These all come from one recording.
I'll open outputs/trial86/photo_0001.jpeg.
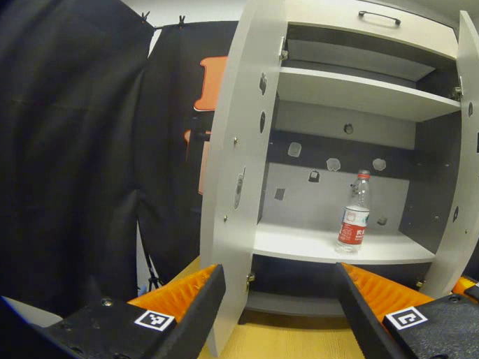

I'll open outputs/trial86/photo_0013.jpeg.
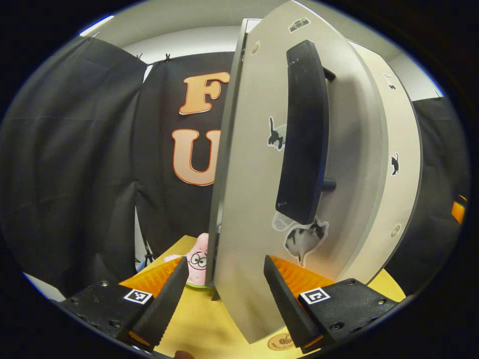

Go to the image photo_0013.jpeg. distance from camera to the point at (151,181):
0.768 m
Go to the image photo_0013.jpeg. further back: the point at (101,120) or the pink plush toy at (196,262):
the point at (101,120)
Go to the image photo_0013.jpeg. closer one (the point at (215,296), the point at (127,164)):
the point at (215,296)
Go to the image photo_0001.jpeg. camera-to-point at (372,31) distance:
0.373 m
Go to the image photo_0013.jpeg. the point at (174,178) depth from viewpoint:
0.778 m
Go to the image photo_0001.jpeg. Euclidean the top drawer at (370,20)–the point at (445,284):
0.770 m
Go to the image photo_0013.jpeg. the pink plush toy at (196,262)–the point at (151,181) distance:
0.577 m
